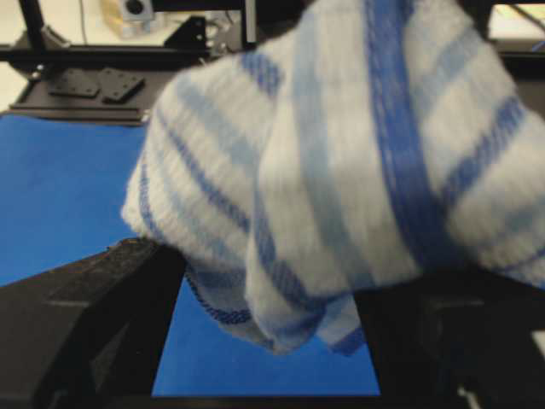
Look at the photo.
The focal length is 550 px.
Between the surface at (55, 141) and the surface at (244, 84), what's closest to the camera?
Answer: surface at (244, 84)
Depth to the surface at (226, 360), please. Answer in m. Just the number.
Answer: 0.419
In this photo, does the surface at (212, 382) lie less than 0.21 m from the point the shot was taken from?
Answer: no
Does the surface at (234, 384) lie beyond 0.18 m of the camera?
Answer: yes
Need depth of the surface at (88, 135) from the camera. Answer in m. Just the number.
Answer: 0.651
